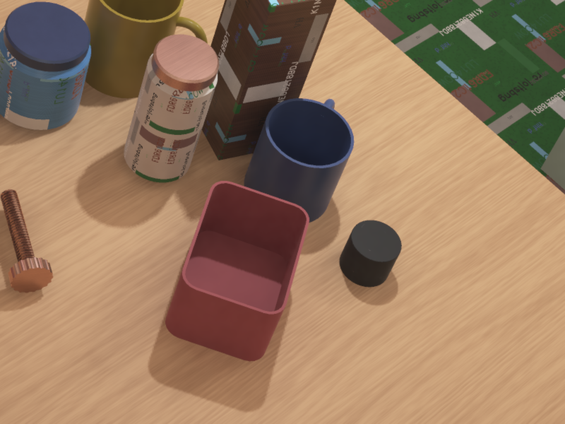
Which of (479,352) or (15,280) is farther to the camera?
(479,352)

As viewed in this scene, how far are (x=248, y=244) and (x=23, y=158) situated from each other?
0.231m

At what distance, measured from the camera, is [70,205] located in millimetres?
1502

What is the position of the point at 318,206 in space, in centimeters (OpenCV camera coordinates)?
(3.5, -0.5, 154.9)

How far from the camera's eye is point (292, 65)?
151.0 centimetres

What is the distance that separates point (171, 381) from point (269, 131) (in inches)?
11.26

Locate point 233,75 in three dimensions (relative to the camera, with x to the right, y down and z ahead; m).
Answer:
(-0.047, -0.131, 1.518)

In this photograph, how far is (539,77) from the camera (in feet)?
9.210

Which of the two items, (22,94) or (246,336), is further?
(22,94)

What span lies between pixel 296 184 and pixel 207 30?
0.877ft

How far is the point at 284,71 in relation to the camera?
151.3 centimetres

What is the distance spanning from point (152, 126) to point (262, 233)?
14.5cm

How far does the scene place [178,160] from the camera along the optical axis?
4.990ft

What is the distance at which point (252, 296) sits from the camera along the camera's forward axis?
4.876 ft

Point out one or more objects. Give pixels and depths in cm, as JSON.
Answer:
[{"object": "jar", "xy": [171, 108], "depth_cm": 146.0}, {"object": "mug", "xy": [306, 143], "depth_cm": 158.9}]

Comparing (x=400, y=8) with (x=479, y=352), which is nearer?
(x=479, y=352)

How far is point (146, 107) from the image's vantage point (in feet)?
4.843

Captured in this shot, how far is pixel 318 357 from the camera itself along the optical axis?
1465 mm
